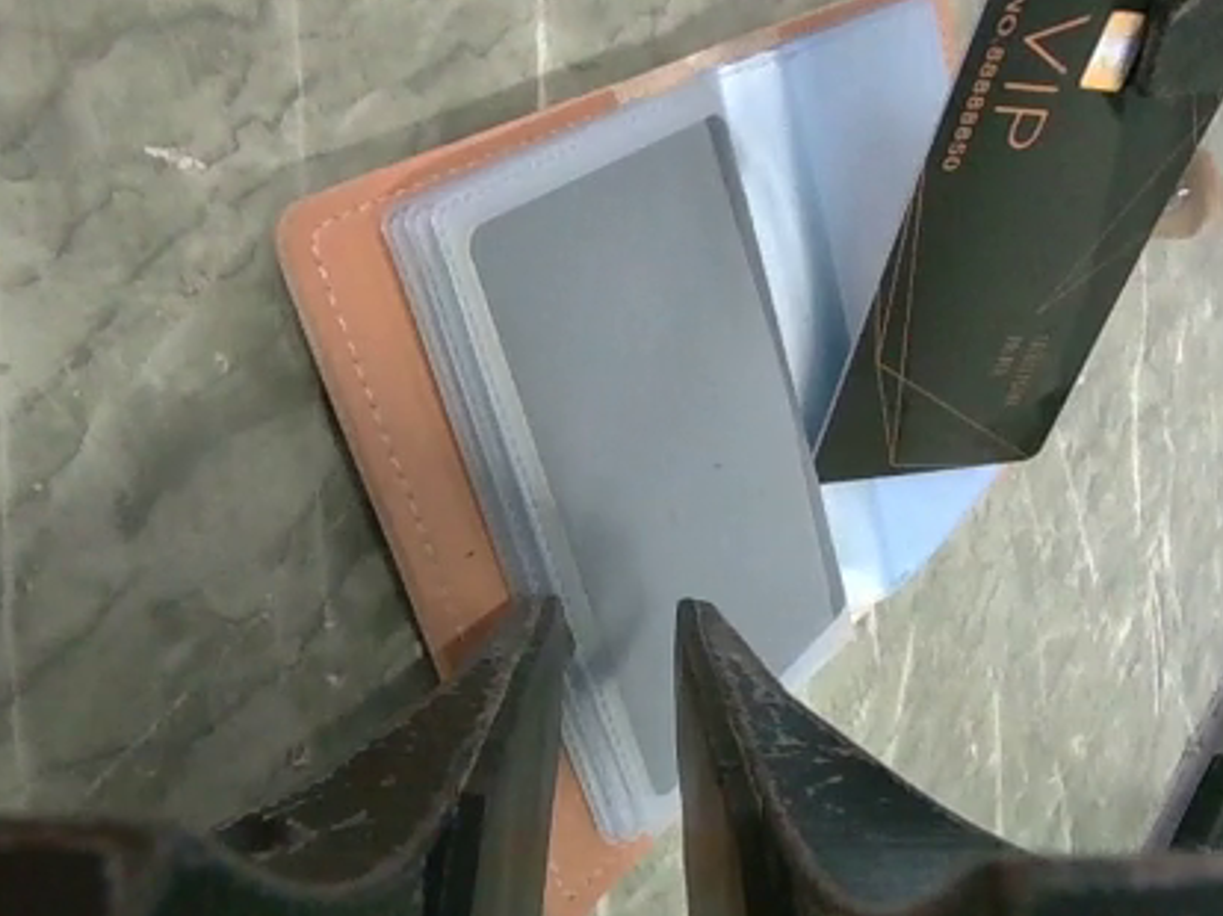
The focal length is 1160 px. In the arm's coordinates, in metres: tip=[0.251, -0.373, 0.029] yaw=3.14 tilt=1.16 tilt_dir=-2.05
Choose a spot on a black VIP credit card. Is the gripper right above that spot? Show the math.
Black VIP credit card: pixel (1053, 166)
Going straight down, the gripper lands at: (598, 627)
Error right in the image ≈ 0.054 m
Error up in the image ≈ 0.067 m
Image right, in the arm's axes = (cos(yaw), sin(yaw)) = (cos(3.14), sin(3.14)) = (-1.000, 0.002)
Image up, in the arm's axes = (-sin(yaw), cos(yaw)) = (-0.002, -1.000)
Move = error right * image right + error up * image up = 0.054 * (-1.000, 0.002) + 0.067 * (-0.002, -1.000) = (-0.054, -0.067) m
Target = tip + move = (0.251, -0.373) + (-0.054, -0.067) = (0.197, -0.440) m
Distance to move = sqrt((-0.054)^2 + (-0.067)^2) = 0.086 m
Lined up (within 0.02 m)? 0.086 >= 0.02, so no
